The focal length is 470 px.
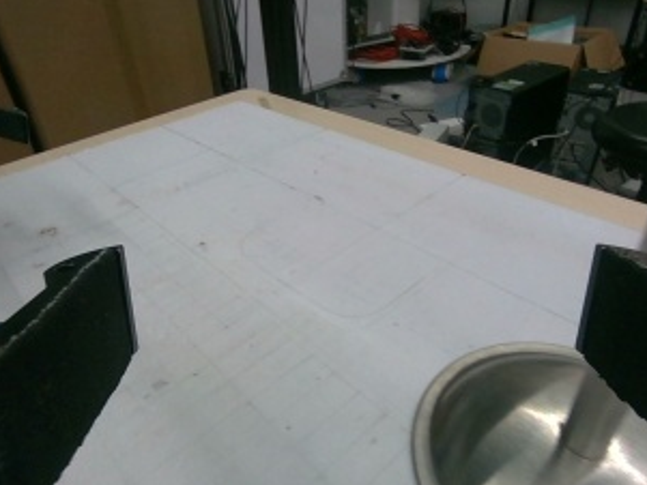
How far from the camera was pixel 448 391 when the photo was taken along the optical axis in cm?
25.3

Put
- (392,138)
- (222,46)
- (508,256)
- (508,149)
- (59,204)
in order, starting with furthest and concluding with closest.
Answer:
(222,46) → (508,149) → (392,138) → (59,204) → (508,256)

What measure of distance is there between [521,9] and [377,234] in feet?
11.115

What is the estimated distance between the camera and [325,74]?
257.6 centimetres

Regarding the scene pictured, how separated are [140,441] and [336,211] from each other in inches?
9.90

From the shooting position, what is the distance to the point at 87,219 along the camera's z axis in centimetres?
43.9

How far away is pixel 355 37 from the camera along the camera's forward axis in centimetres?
292.4

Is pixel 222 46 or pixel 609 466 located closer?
pixel 609 466

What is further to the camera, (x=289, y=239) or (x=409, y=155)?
(x=409, y=155)

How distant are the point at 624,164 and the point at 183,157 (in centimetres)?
96.1

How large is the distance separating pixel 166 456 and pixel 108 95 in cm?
187.6

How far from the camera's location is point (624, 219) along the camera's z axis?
383mm

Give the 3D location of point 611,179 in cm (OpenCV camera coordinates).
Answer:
(98.9, -21.9, 164.0)

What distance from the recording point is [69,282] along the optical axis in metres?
0.070

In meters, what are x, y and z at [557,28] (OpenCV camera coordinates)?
(1.278, -1.170, 2.593)

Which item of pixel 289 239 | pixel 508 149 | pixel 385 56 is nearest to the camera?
pixel 289 239

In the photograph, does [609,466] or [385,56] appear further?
[385,56]

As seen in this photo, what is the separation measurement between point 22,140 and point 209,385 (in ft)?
0.831

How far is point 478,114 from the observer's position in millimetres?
1721

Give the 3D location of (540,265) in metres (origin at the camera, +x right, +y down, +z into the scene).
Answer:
(0.156, 0.016, 0.343)

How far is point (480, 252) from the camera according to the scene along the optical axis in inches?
14.18

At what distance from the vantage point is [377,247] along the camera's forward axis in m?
0.372

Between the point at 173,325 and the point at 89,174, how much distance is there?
0.304 metres
